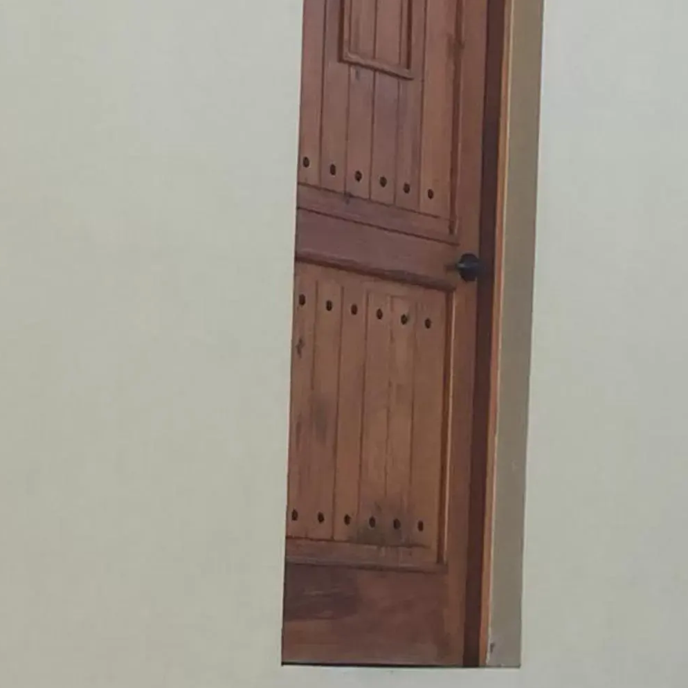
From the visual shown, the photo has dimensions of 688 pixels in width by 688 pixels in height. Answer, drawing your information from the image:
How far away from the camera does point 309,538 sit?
774 centimetres

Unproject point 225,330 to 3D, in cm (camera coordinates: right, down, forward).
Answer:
(-40, -4, 716)

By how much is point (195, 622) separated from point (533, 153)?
102 inches

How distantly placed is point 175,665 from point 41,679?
1.87 feet

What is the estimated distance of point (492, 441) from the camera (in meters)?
8.49

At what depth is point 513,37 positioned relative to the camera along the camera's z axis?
8646 mm

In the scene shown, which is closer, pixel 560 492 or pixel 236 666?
pixel 236 666

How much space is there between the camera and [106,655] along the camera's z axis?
6724 mm

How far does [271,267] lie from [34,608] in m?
1.54

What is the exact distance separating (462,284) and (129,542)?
2.22m

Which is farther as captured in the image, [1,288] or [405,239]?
[405,239]

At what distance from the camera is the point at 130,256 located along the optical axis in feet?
22.5

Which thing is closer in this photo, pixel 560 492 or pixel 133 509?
pixel 133 509

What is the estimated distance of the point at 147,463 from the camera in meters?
6.90

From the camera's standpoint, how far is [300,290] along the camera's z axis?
25.4ft

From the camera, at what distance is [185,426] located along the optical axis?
7.02 meters

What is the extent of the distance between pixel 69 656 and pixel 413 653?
1.92 meters

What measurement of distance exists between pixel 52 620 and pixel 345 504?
5.48 feet

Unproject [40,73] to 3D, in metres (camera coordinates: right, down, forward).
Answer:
(-0.94, -0.83, 6.62)

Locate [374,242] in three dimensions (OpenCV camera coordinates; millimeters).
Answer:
(118, -383, 8061)

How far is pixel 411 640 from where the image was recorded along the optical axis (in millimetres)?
8154
